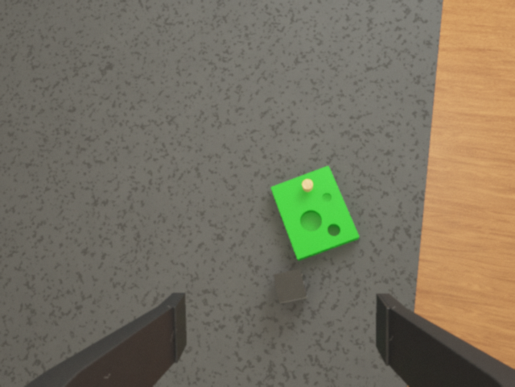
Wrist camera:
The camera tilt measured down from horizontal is 72°.
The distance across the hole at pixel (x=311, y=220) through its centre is 3 cm.
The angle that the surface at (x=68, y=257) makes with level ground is 0°.
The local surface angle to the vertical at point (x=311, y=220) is 90°.
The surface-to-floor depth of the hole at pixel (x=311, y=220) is 1 cm.
